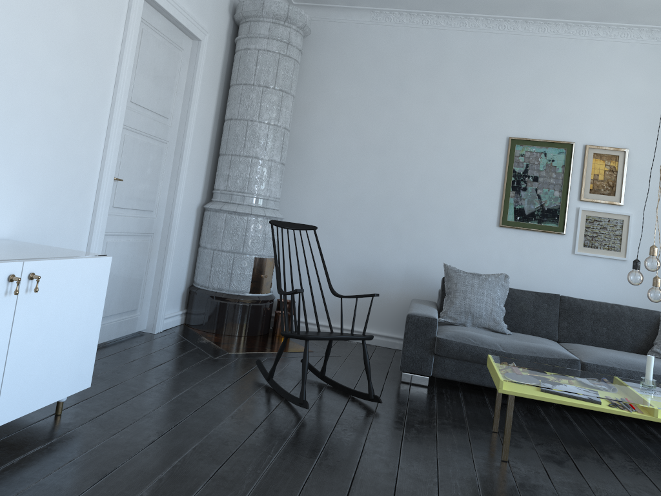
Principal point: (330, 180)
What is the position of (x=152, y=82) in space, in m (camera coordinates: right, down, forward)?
(-1.28, -0.70, 4.08)

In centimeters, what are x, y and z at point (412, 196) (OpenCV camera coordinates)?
(76, 15, 524)

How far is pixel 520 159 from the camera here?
5.10m

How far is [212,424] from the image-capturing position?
2.73 metres

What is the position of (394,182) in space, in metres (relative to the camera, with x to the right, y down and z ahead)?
(0.60, 0.02, 5.28)

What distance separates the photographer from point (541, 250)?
4.99 metres

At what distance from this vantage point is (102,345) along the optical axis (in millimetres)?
3862

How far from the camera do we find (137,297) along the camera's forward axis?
424cm

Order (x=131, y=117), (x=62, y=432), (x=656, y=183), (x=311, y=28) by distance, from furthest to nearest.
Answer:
(x=311, y=28)
(x=656, y=183)
(x=131, y=117)
(x=62, y=432)

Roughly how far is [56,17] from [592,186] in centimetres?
433

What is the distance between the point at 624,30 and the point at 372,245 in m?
2.94

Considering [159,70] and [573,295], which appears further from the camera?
[573,295]

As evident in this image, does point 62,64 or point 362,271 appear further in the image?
point 362,271

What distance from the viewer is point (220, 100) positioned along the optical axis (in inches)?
204

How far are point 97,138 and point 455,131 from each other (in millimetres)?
3138

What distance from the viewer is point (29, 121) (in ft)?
9.33

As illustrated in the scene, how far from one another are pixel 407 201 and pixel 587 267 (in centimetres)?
164

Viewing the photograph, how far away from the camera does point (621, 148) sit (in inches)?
195

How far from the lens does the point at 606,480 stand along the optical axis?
271 cm

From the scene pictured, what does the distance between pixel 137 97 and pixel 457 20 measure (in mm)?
3016

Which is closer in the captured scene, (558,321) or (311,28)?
(558,321)

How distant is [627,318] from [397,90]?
2726 mm

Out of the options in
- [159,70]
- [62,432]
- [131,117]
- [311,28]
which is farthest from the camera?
[311,28]
